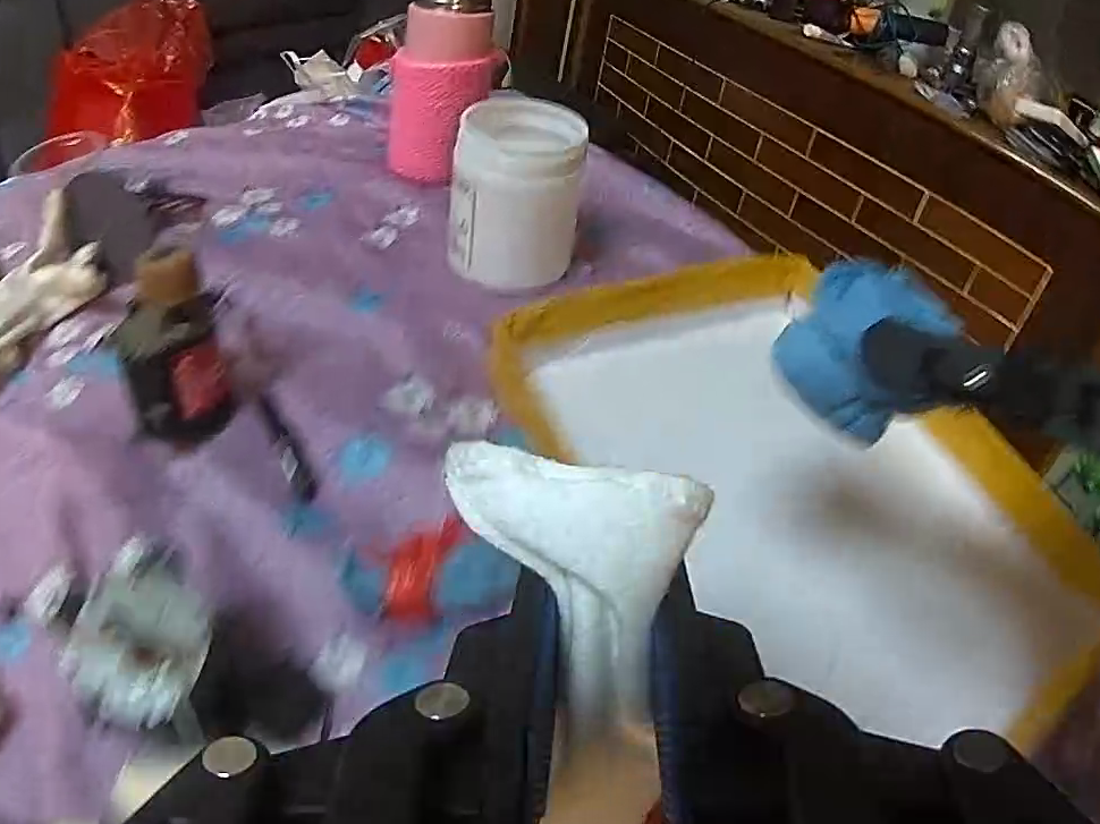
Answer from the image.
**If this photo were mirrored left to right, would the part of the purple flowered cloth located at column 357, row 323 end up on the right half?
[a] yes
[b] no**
a

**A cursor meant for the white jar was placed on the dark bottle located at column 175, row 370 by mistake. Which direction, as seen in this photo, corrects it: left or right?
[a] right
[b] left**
a

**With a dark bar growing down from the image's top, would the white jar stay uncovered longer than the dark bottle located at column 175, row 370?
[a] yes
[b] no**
b

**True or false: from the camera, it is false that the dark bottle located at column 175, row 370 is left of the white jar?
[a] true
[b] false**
b

